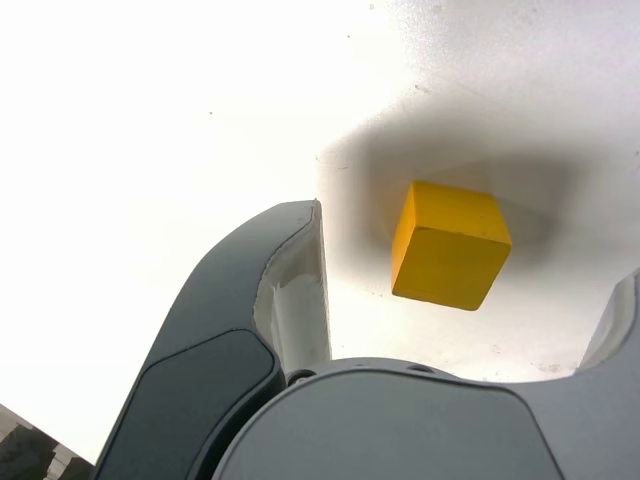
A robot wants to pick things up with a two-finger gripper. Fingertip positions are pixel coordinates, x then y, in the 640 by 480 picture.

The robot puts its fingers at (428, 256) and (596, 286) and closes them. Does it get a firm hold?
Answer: No

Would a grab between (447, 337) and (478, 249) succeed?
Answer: No

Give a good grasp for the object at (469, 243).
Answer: [[375, 271], [522, 185]]

